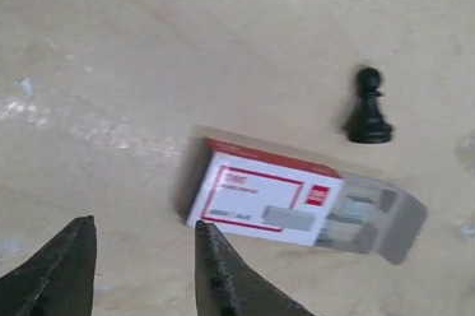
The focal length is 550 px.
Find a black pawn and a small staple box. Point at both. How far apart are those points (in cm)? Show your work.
Black pawn: at (369, 130), depth ≈ 24.1 cm
Small staple box: at (268, 193), depth ≈ 24.2 cm
Difference in the image plane ≈ 5.3 cm
Depth difference = 24.2 - 24.1 = 0.1 cm
Straight-line distance = sqrt(difference in the image plane^2 + depth difference^2) = sqrt(5.3^2 + 0.1^2) = 5.3 cm
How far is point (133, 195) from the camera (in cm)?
24.1
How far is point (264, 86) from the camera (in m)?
0.24
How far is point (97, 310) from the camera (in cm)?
26.1
